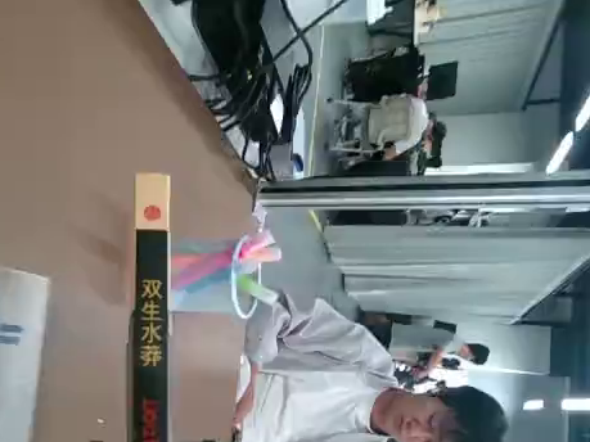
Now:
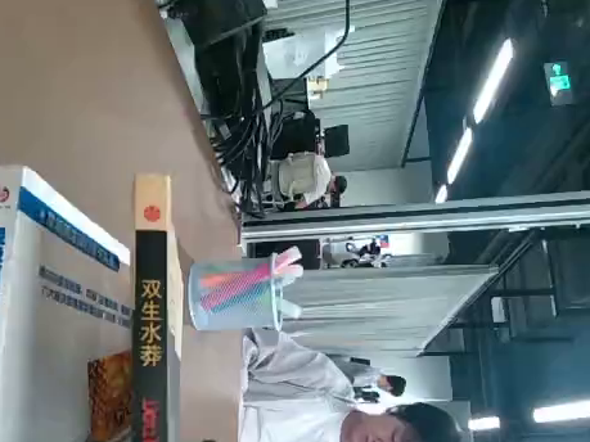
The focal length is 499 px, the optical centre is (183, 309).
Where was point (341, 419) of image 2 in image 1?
[374, 396]
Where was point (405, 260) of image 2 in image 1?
[510, 218]
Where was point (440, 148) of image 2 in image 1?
[573, 88]
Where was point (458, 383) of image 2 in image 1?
[558, 357]
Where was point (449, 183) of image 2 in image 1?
[576, 130]
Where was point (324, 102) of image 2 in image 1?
[432, 35]
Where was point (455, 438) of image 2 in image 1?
[499, 427]
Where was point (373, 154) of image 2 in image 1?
[485, 96]
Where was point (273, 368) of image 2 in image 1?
[304, 336]
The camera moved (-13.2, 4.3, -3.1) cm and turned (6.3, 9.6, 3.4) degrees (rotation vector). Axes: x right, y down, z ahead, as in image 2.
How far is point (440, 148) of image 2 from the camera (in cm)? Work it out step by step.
In image 1: (573, 88)
Lens distortion: small
Without the rotation = (573, 88) rotated by (-6.3, -9.6, -3.4) degrees = (431, 152)
Disparity in x = 431 - 440 = -9 px, too small to triangulate
Depth by eye ≈ 567.8 cm
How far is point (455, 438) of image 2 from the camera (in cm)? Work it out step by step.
In image 1: (499, 427)
Lens distortion: small
Without the rotation = (499, 427) rotated by (-6.3, -9.6, -3.4) degrees = (407, 458)
Disparity in x = 407 - 455 = -48 px
Pixels from centre = 407 - 183 = 224 px
Depth = (focal length · move right - pixels from centre · move ahead) / disparity = (499 · (-13.2) - 224 · (-3.1)) / (-48) = (-6586.8 - (-694.4)) / (-48) = -5892.4 / (-48) = 122.8 cm
